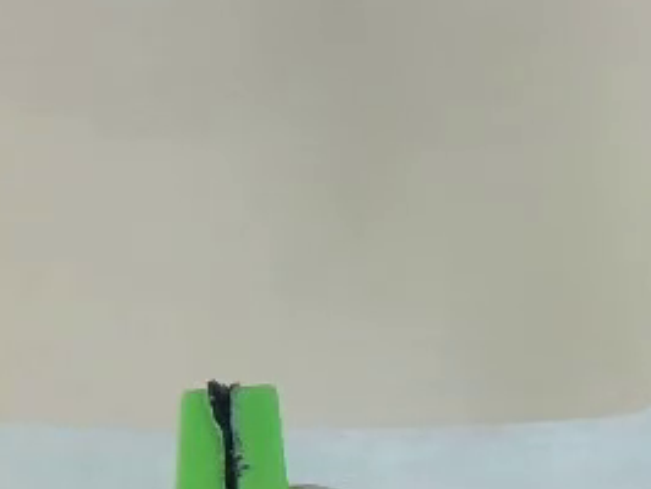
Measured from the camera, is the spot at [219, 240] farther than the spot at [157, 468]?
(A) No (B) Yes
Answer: A
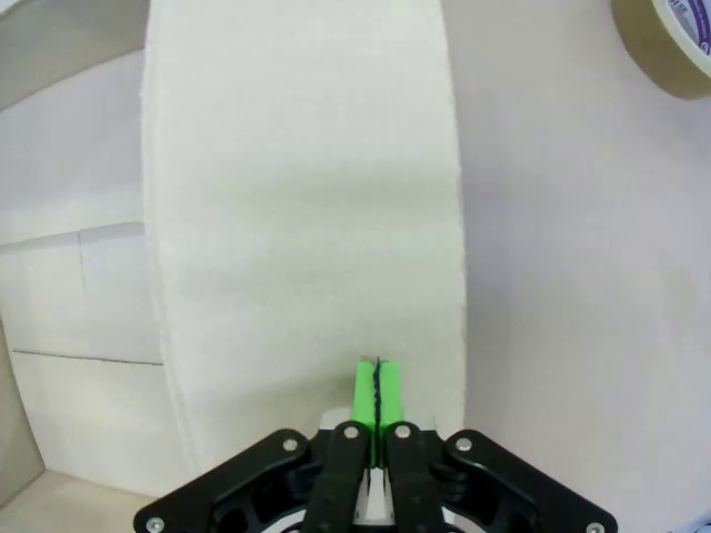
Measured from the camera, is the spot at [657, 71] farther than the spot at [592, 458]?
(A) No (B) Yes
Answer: A
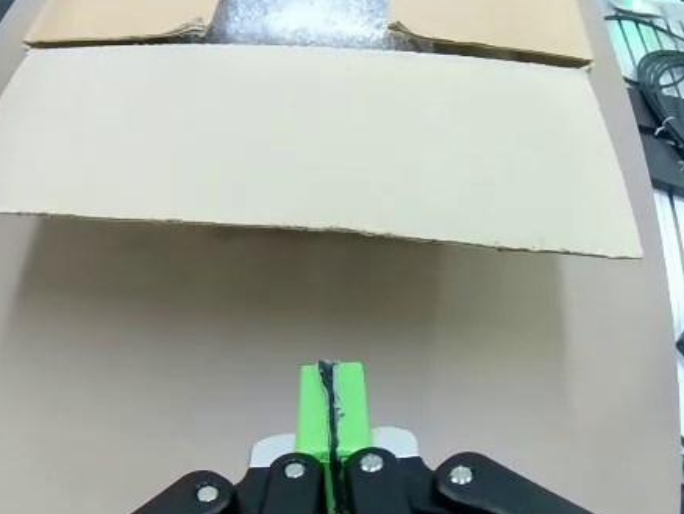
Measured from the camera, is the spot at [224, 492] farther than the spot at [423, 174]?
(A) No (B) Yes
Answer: A
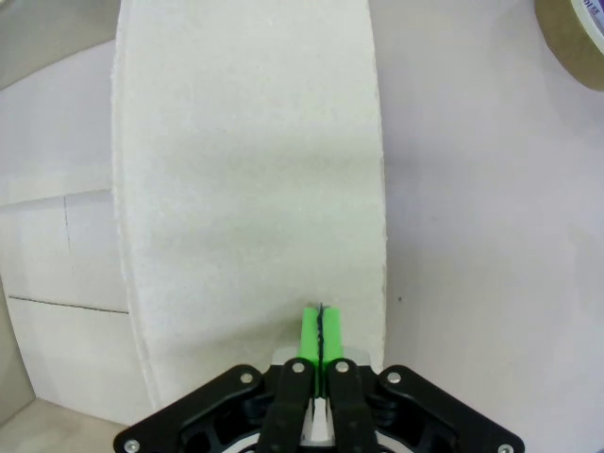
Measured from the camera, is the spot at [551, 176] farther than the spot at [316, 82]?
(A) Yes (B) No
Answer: A
